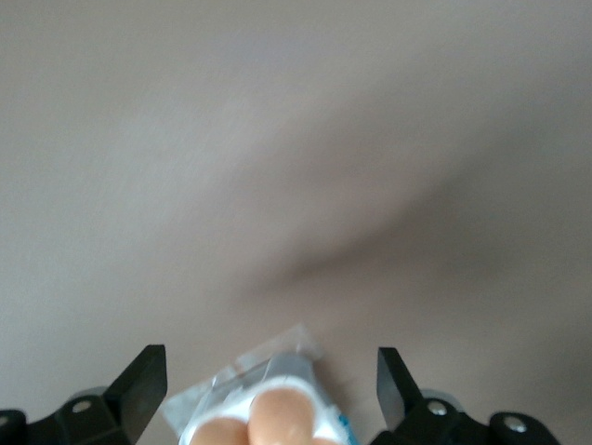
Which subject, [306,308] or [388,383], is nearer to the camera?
[388,383]

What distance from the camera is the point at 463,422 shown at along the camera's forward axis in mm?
100

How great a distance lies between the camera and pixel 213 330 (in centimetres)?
25.8

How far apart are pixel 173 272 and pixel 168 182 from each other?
63 mm

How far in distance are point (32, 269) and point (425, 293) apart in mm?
277

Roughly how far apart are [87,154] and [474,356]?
30.1 centimetres

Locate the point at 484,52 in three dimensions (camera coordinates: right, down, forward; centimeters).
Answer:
(11.5, -10.3, 21.6)

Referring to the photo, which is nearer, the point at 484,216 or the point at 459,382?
the point at 484,216

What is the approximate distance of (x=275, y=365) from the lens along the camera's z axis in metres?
0.248

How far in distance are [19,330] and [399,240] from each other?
0.282 meters

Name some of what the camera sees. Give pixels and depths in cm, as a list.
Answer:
- box (243,383): 25.8 cm

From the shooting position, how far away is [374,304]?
9.82 inches

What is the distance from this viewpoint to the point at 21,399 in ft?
0.901

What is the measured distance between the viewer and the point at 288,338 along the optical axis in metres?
0.257

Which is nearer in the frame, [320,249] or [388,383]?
[388,383]

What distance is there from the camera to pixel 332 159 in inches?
9.13

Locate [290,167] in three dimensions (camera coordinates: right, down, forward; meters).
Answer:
(-0.004, -0.036, 0.234)

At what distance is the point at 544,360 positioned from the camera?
9.94 inches
